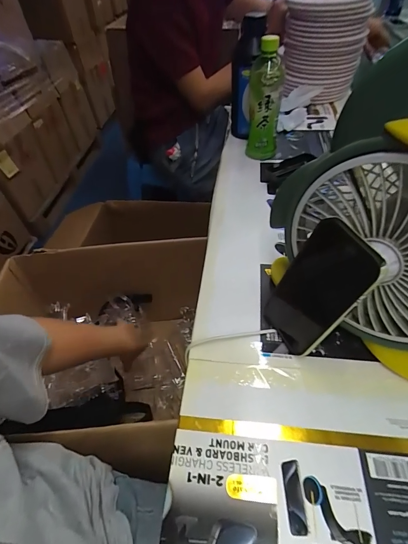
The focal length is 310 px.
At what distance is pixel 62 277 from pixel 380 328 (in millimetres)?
658

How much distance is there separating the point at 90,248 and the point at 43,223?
1.354 m

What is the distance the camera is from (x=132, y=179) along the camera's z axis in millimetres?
1252

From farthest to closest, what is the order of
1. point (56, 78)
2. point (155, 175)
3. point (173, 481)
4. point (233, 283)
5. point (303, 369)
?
point (56, 78), point (155, 175), point (233, 283), point (303, 369), point (173, 481)

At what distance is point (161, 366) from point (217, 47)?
939 mm

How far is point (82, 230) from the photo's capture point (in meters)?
1.297

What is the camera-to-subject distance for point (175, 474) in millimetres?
281

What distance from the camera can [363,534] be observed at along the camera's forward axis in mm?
248

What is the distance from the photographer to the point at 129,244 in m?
0.682

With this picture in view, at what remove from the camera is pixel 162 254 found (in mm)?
711

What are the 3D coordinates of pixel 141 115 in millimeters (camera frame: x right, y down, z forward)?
(-205, -511, 1001)

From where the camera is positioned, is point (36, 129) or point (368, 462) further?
point (36, 129)

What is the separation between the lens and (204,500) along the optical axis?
0.880 ft

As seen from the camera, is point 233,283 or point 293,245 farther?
point 233,283

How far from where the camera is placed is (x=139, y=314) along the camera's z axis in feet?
2.582

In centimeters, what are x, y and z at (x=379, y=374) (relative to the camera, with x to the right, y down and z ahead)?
(19.0, 11.1, 33.1)

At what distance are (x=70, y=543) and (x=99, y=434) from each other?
0.149 metres

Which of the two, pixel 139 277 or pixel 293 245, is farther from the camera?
pixel 139 277

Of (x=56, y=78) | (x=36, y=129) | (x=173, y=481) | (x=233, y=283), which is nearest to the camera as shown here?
(x=173, y=481)

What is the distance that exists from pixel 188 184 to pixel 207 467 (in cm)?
92.7

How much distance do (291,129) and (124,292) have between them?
1.856 feet

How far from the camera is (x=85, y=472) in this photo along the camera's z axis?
38.7 cm

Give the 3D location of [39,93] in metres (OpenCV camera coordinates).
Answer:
(-0.924, -1.000, 1.717)
